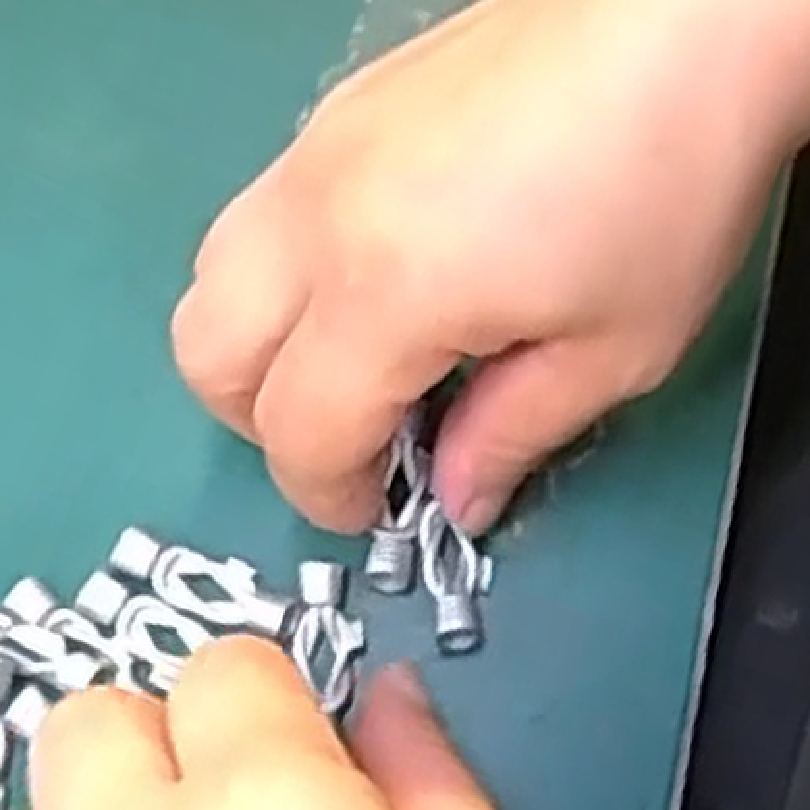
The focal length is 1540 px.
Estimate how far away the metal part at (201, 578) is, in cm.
29.5
